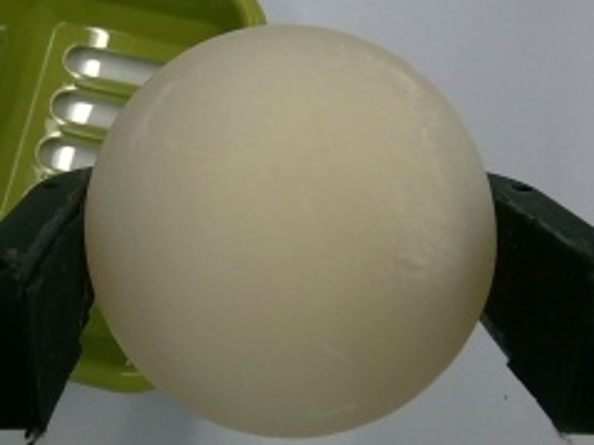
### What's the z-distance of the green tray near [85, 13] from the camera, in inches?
The depth is 8 inches.

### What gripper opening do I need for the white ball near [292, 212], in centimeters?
Close to 6 centimeters.

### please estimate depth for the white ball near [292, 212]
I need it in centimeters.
The depth is 8 centimeters.

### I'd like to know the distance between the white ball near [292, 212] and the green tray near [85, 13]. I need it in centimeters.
That's roughly 15 centimeters.

